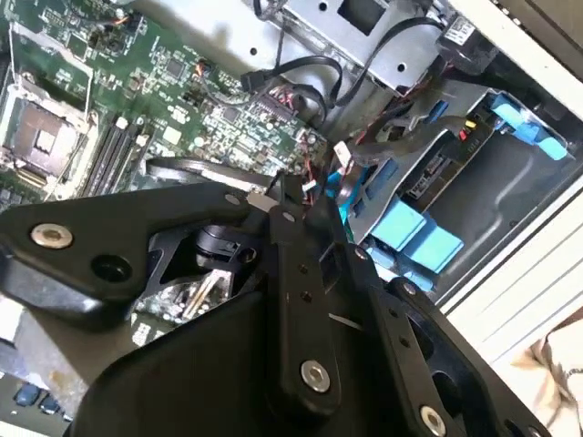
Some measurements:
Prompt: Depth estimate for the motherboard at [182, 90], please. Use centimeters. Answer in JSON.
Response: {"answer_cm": 30.9}

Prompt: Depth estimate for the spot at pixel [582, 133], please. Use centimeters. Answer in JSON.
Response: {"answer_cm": 18.8}

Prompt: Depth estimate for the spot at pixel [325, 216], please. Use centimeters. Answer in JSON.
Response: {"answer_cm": 13.9}

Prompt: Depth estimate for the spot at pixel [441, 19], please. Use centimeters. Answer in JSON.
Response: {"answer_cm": 20.7}

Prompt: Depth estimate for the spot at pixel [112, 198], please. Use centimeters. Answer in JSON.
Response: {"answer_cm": 8.4}

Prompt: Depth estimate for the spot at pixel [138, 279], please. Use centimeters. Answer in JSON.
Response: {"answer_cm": 6.8}

